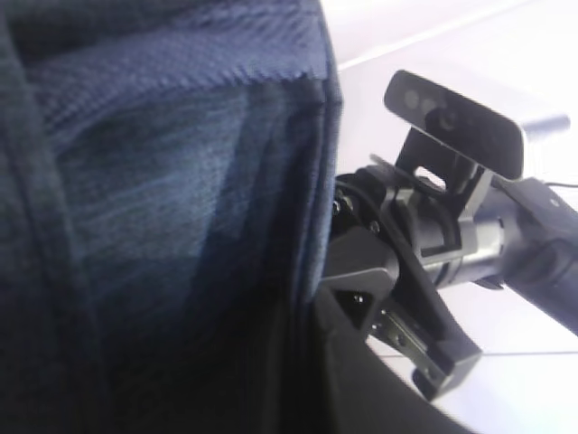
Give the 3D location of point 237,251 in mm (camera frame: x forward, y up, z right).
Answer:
(108, -12, -13)

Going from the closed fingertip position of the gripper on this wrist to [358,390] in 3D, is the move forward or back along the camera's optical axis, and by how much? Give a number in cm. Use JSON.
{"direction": "back", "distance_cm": 4.7}

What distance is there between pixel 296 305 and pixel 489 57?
70.9cm

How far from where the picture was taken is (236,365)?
81mm

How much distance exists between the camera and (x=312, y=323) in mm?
97

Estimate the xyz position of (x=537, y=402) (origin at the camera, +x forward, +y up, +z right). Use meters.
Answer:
(0.735, -0.329, 0.408)

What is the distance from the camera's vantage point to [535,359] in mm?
733

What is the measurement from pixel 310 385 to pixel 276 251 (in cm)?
3.6

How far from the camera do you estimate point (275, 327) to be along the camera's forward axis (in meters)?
0.094

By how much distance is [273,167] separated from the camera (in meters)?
0.104

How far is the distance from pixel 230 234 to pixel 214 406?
0.147ft

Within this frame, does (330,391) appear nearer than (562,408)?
Yes

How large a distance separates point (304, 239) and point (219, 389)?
40mm

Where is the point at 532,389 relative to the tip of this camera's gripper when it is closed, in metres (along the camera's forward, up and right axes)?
(0.618, -0.272, 0.398)

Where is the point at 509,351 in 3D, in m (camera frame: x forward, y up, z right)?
(0.750, -0.249, 0.369)

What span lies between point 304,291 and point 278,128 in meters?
0.038

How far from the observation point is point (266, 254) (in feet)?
0.357

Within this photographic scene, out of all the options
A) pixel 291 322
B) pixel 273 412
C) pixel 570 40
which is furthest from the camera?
pixel 570 40

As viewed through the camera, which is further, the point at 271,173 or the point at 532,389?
the point at 532,389

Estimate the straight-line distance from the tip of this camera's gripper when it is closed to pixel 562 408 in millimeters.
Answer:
796

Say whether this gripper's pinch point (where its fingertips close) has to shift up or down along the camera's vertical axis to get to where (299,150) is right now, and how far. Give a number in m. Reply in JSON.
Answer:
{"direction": "up", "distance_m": 0.047}

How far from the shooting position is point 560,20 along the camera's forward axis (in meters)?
0.627

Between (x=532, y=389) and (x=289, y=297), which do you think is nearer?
(x=289, y=297)

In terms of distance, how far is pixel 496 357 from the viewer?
76.2 cm

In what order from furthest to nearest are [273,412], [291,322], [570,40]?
[570,40] > [291,322] > [273,412]

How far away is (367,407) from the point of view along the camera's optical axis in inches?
2.67
